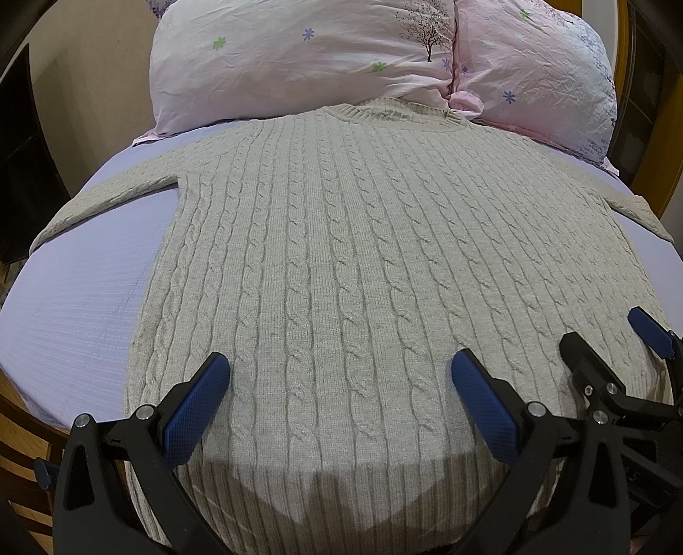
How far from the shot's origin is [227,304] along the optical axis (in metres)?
0.126

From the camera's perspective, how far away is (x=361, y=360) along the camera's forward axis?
4.31 inches

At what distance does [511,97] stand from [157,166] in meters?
0.533

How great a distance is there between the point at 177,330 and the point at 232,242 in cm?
6.3

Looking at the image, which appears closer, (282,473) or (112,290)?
(282,473)

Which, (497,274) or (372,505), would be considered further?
(497,274)

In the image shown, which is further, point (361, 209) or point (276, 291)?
point (361, 209)

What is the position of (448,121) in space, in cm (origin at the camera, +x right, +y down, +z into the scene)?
(14.9, -21.9, 30.7)

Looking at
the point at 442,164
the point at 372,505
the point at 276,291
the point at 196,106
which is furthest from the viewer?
the point at 196,106

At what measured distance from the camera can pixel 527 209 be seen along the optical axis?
0.594 ft

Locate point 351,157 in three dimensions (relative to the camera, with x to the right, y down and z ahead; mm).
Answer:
(9, -106, 220)

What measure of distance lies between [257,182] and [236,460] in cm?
18.9

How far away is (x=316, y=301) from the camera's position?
12.8cm

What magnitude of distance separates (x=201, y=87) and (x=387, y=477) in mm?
487

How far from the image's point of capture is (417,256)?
145 millimetres

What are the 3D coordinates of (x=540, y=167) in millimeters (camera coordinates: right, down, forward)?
(248, -137, 242)

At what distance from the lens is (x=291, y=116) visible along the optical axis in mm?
301

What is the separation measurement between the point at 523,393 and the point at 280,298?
0.418 ft

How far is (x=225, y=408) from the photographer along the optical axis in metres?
0.095

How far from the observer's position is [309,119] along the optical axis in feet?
0.953

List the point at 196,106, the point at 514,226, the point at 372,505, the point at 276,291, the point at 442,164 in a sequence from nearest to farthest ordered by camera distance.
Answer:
1. the point at 372,505
2. the point at 276,291
3. the point at 514,226
4. the point at 442,164
5. the point at 196,106

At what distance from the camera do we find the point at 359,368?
4.24 inches

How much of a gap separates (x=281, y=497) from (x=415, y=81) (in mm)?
461
